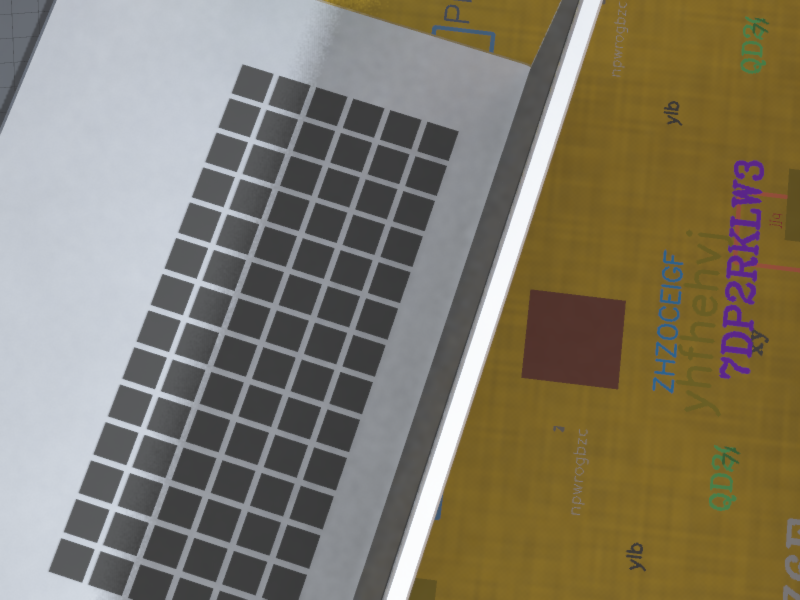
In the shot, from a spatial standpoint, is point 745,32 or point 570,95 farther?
point 745,32

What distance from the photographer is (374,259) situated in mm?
952

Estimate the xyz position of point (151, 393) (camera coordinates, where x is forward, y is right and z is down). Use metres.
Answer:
(0.929, -0.115, 0.043)

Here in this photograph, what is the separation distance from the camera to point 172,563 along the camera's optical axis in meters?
0.905

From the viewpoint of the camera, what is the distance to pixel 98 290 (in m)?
0.944

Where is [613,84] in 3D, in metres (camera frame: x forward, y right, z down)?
(0.996, 0.106, -0.107)

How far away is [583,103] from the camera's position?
3.255ft

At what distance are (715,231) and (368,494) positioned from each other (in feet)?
0.706

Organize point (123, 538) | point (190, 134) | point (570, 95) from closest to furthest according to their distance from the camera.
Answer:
point (570, 95) < point (123, 538) < point (190, 134)

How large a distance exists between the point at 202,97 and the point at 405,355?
0.536 ft

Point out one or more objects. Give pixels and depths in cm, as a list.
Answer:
- laptop (253, 290): 94.5 cm

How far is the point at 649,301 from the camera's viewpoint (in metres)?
0.962

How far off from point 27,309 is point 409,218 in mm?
186

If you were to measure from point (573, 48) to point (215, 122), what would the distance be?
26.9 cm

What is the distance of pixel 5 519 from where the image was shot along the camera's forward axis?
91.0cm

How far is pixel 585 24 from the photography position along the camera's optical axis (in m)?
0.754

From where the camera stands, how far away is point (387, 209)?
95.9 centimetres
